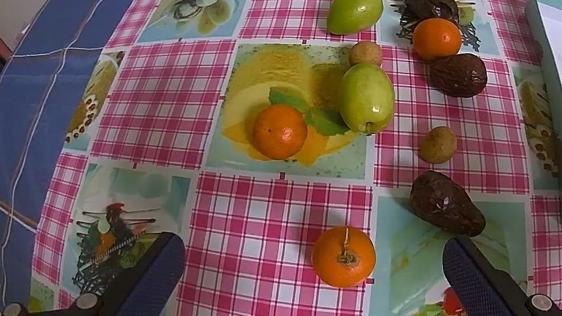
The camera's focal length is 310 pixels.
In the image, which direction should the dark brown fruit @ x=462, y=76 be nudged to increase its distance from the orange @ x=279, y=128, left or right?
right

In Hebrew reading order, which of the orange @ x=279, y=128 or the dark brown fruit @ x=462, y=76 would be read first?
the dark brown fruit

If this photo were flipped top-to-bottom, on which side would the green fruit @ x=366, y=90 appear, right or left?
right

